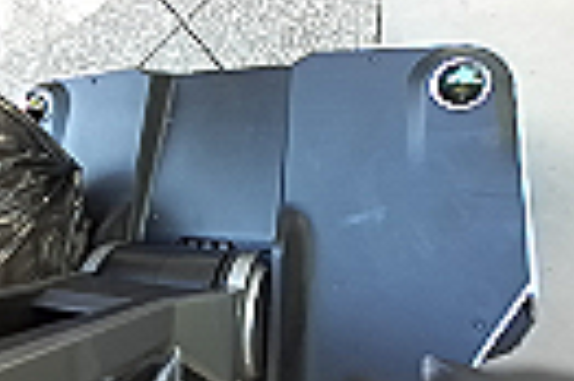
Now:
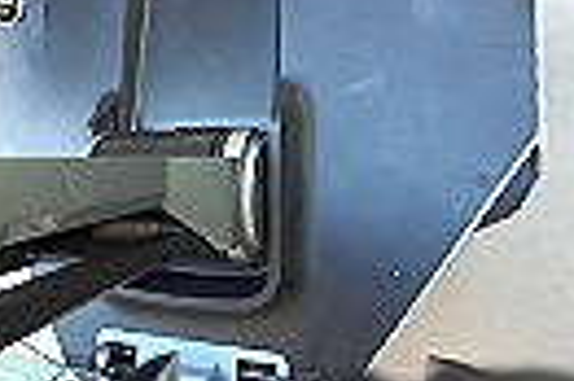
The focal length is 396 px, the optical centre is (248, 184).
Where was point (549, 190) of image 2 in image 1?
[547, 316]
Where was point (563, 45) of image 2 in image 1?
[551, 176]
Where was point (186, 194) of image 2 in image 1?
[190, 337]
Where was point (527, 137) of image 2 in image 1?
[522, 282]
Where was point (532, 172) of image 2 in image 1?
[527, 318]
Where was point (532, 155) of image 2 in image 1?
[526, 302]
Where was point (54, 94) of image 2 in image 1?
hidden
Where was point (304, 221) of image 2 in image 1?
[301, 348]
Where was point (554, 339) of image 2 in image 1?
out of view
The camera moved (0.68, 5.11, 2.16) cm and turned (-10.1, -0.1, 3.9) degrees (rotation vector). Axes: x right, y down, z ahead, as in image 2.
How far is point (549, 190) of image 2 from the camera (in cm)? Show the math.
Match in image 1: (547, 316)
Lens distortion: small
With the camera's turn undone = (547, 316) rotated by (10.1, 0.1, -3.9) degrees = (543, 223)
Disparity in y = 223 - 190 = 33 px
Pixels from centre = 223 - 184 = 39 px
Depth = (focal length · move down - pixels from centre · move ahead) / disparity = (396 · 5.11 - 39 · 2.16) / 33 = (2023.56 - 84.24) / 33 = 1939.32 / 33 = 58.8 cm
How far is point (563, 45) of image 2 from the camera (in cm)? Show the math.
Match in image 1: (551, 176)
Lens distortion: small
With the camera's turn undone = (551, 176) rotated by (10.1, 0.1, -3.9) degrees = (556, 84)
Disparity in y = 84 - 45 = 39 px
Pixels from centre = 84 - 184 = -100 px
Depth = (focal length · move down - pixels from centre · move ahead) / disparity = (396 · 5.11 - (-100) · 2.16) / 39 = (2023.56 - (-216)) / 39 = 2239.56 / 39 = 57.4 cm
